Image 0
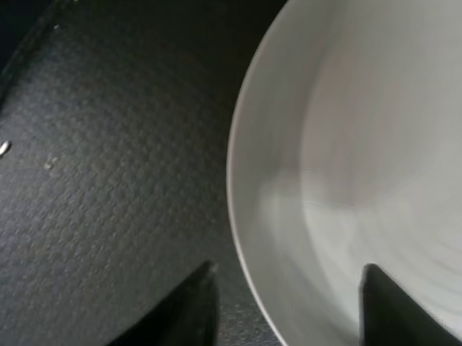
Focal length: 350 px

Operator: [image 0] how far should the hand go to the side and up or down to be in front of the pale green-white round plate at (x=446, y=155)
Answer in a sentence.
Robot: Before approaching the pale green-white round plate at (x=446, y=155), the arm must first move 2.4 inches right and 0.7 inches up.
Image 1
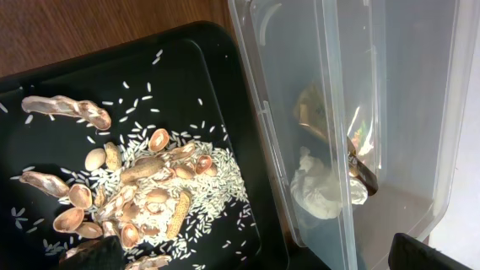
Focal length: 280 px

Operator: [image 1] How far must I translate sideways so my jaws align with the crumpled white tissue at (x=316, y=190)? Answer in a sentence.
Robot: Taken left-right from the claw, the crumpled white tissue at (x=316, y=190) is located 2.4 inches right.
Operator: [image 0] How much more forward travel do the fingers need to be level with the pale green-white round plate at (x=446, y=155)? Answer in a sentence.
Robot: The approach depth from the fingertips to the pale green-white round plate at (x=446, y=155) is about 1.7 inches.
